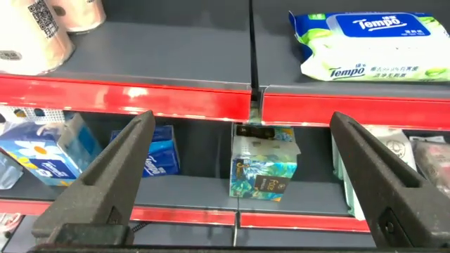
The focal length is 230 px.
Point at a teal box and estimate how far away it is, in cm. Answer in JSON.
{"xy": [264, 165], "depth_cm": 47.4}
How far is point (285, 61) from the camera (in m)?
0.315
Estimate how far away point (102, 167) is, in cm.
8.4
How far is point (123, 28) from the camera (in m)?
0.359
